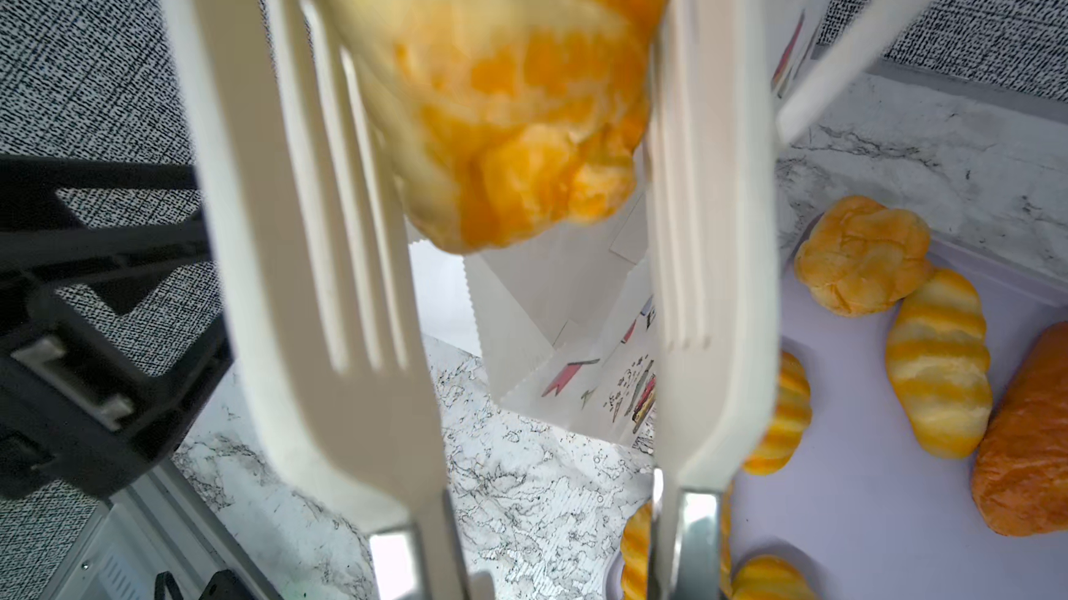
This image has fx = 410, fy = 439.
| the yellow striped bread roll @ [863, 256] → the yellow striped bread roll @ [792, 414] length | 12.2 centimetres |
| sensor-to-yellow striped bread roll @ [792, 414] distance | 30.0 centimetres |
